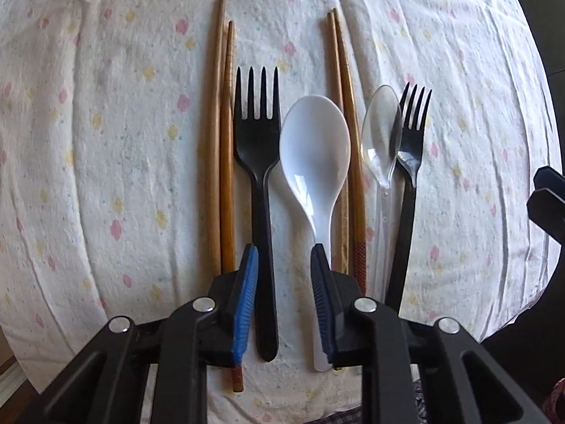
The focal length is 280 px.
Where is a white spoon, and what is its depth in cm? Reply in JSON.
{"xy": [314, 155], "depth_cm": 14.6}
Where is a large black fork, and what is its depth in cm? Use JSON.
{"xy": [258, 141], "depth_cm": 14.4}
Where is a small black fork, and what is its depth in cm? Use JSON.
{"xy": [412, 141], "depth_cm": 15.8}
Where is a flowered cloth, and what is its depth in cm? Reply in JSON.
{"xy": [83, 114], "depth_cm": 12.9}
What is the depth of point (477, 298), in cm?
17.7
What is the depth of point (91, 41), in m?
0.128
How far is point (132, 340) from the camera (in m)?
0.054
